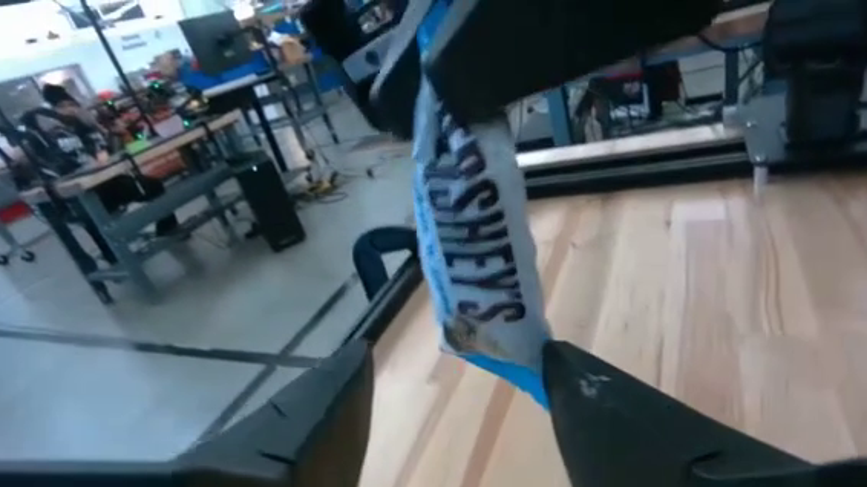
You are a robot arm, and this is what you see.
Forward gap along the tool axis between gripper tips and the blue-and-white candy bar at (474, 262)? 7 mm.
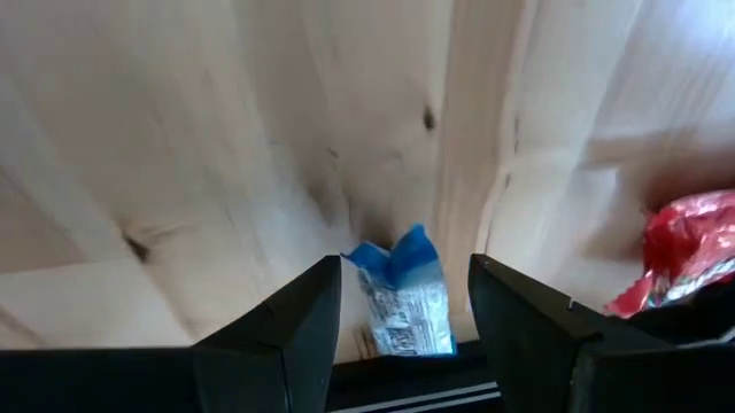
Forward gap along the tool axis between gripper tips and the red candy at (687, 248)? 18 mm.
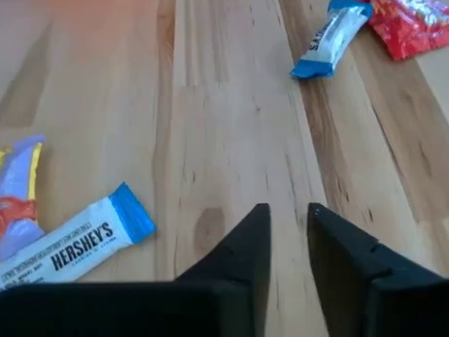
Forward gap along the tool axis between gripper tips and the blue-and-white bar at (61, 250)? 36 mm.
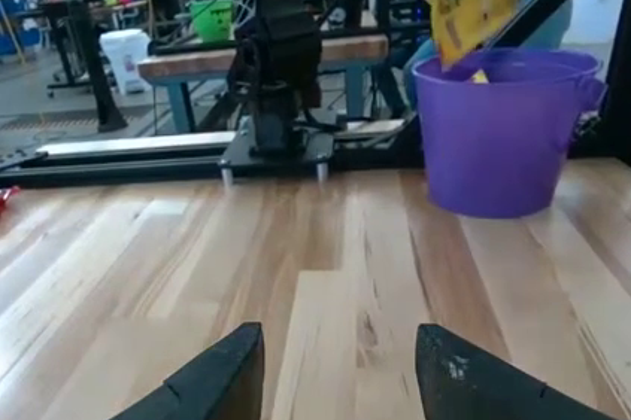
Forward gap along the tool axis between gripper tips and the purple cup at (506, 127)? 280 mm.
